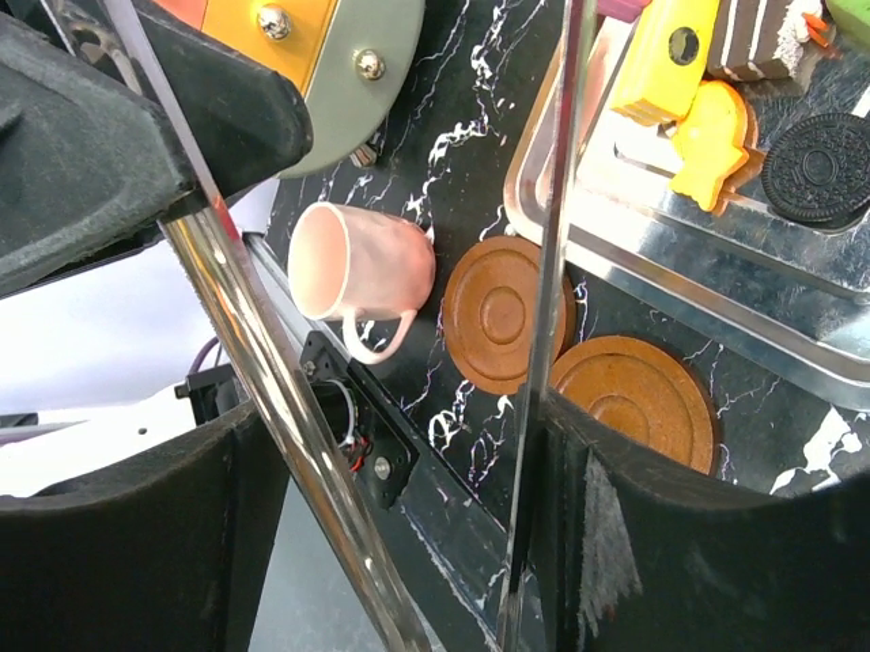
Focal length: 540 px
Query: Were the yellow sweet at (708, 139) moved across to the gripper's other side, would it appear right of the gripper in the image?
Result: No
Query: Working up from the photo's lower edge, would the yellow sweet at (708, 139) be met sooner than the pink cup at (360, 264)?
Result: No
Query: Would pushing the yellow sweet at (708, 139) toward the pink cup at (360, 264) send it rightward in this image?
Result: No
